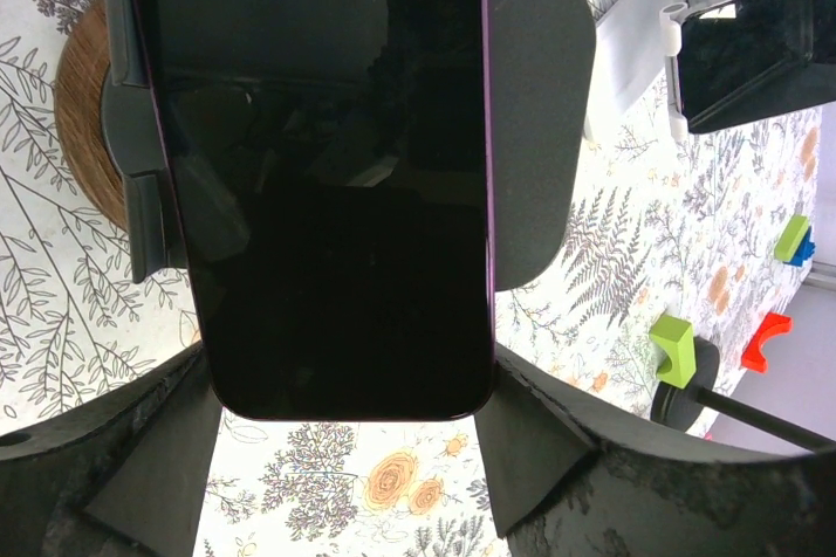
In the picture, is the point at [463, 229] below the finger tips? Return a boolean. False.
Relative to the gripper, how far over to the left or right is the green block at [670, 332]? 11.3 inches right.
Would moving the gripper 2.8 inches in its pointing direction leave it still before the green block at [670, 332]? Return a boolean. True
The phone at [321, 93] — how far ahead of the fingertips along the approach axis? Roughly 0.3 inches.
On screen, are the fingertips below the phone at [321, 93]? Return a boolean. True.
